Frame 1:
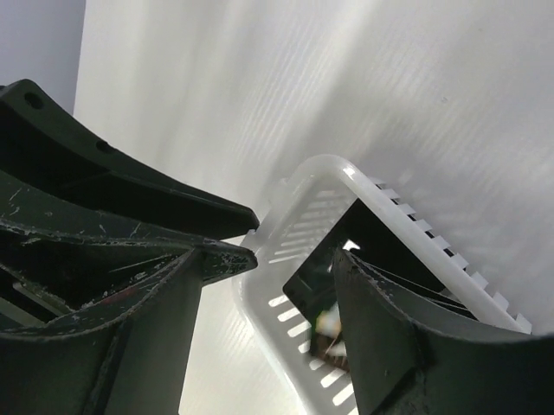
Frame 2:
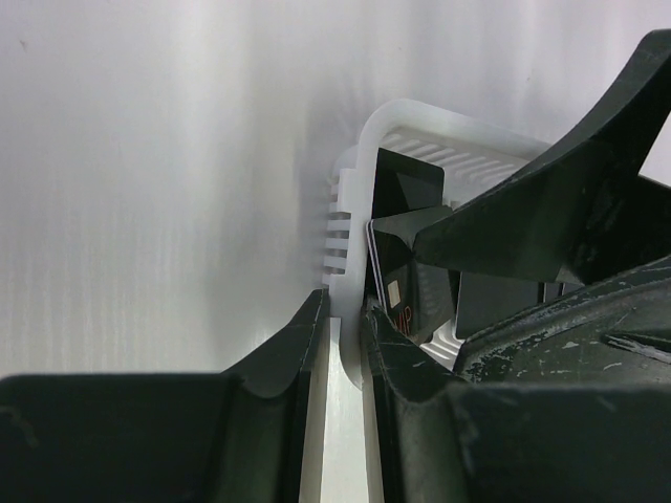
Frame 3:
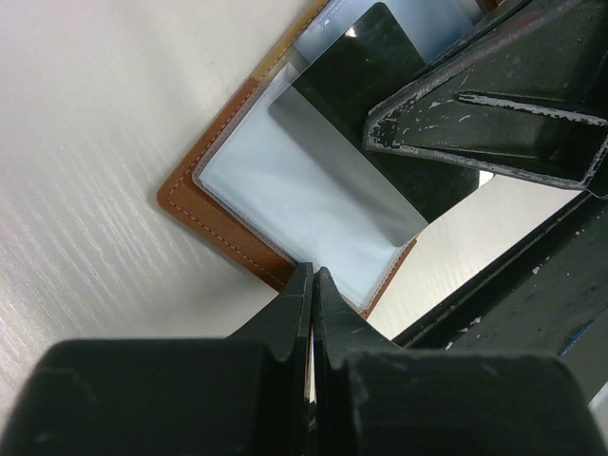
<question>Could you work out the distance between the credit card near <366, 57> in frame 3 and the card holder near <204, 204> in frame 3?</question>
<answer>about 7.7 cm</answer>
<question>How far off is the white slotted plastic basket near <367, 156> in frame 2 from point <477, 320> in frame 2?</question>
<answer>about 10.2 cm</answer>
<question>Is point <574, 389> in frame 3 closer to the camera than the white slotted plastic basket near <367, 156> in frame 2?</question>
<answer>yes</answer>
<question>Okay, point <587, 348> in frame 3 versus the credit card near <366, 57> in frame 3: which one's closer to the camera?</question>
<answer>the credit card near <366, 57> in frame 3</answer>
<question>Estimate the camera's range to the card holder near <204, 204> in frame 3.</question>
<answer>about 13.3 cm</answer>
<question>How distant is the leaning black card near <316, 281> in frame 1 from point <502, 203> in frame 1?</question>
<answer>about 8.9 cm</answer>
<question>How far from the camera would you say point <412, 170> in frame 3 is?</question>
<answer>about 15.0 cm</answer>
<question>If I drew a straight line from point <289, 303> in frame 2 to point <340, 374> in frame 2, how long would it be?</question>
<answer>about 4.2 cm</answer>
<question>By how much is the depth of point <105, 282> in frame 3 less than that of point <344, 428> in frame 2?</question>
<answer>6.4 cm</answer>
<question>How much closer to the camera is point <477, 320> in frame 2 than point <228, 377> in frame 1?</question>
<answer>8.6 cm</answer>
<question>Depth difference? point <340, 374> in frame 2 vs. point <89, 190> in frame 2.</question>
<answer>about 5.1 cm</answer>
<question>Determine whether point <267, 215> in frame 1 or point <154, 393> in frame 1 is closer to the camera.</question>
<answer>point <154, 393> in frame 1</answer>
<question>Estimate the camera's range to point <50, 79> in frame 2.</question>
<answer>about 12.6 cm</answer>
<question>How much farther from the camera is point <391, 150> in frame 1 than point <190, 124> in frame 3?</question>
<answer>3.0 cm</answer>
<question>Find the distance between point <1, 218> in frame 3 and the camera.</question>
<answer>about 10.9 cm</answer>
